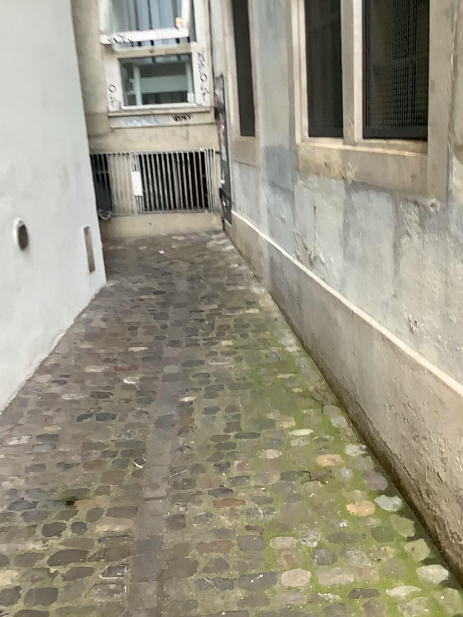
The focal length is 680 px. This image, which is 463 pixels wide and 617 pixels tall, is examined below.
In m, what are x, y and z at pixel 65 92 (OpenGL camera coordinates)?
(-1.08, 1.40, -4.46)

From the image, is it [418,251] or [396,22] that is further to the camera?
[396,22]

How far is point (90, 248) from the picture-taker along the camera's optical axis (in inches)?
190

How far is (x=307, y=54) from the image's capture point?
320cm

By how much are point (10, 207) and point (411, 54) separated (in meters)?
2.07

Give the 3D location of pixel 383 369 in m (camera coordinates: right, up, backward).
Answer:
(0.54, -0.21, -2.38)

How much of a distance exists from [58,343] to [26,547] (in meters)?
1.77

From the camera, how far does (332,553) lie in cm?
204

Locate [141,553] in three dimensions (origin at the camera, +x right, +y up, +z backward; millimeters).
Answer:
(-281, -766, -2115)

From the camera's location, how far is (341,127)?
2685 millimetres

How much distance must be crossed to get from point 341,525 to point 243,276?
9.27 feet

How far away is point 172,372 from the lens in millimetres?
3373

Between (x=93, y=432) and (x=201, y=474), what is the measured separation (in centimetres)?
58

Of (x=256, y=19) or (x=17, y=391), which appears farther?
(x=256, y=19)

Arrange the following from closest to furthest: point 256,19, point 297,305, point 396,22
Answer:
point 396,22, point 297,305, point 256,19

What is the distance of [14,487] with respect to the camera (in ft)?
8.19

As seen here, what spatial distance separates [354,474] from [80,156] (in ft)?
10.6

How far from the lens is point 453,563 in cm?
190

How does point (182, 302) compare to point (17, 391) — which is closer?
point (17, 391)

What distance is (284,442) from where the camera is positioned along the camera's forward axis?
2.67m

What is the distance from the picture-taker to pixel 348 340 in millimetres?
2751

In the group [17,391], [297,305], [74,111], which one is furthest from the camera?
[74,111]

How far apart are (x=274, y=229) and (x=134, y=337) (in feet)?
3.37
